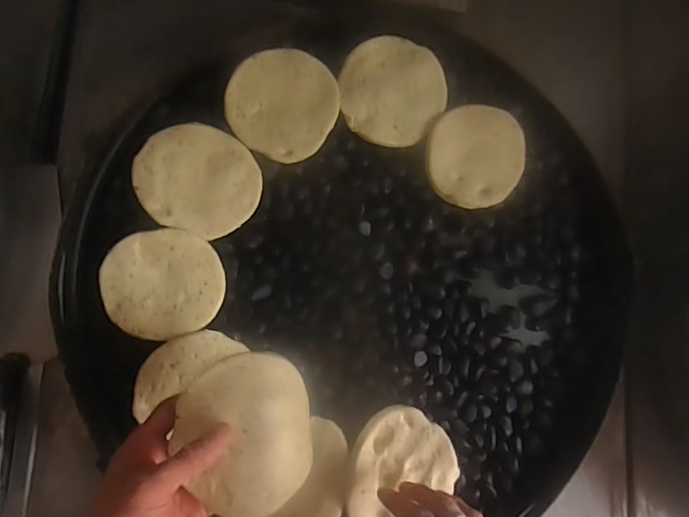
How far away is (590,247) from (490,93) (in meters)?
0.20

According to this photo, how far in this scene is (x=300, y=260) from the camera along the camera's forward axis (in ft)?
1.68

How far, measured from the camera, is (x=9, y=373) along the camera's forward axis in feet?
1.59

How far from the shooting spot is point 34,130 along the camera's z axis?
53.7 centimetres

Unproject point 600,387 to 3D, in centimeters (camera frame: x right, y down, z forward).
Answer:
(25.7, 13.0, 50.7)

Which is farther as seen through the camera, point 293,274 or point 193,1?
point 193,1

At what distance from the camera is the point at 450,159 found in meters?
0.53

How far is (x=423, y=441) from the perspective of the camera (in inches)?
19.08

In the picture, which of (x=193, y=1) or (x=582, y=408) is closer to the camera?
(x=582, y=408)

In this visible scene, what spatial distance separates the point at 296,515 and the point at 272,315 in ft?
0.60

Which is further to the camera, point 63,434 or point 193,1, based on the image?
point 193,1

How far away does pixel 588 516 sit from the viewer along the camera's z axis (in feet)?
1.82

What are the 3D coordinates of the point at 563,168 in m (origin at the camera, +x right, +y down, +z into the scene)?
(0.240, -0.099, 0.554)

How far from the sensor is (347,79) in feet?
1.73

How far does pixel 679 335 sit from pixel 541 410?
0.645 feet

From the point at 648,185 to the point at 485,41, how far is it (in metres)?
0.26

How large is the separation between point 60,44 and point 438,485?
0.60 m

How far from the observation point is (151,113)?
498mm

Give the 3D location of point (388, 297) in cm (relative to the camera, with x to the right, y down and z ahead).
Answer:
(4.5, 4.0, 51.8)

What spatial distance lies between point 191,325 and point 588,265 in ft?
1.37

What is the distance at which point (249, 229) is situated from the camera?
505mm
